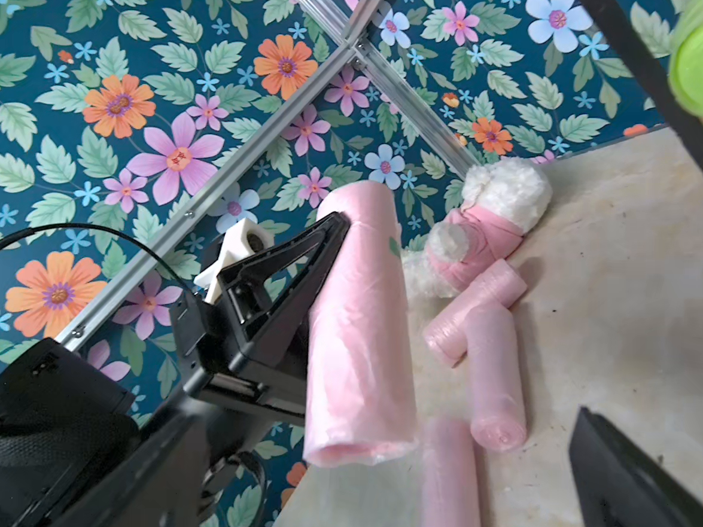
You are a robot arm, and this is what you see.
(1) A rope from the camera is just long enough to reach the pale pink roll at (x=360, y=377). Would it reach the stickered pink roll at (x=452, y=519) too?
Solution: no
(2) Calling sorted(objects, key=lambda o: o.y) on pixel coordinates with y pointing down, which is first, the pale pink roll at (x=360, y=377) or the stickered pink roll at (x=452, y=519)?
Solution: the pale pink roll
